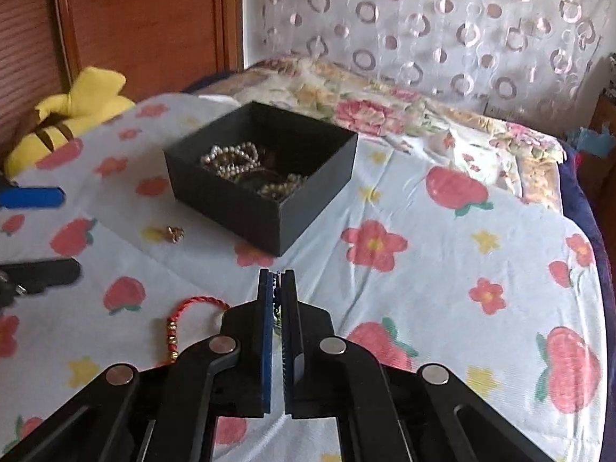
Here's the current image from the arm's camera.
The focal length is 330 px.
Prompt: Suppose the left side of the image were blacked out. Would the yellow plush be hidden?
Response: yes

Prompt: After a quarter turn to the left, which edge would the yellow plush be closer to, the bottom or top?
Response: bottom

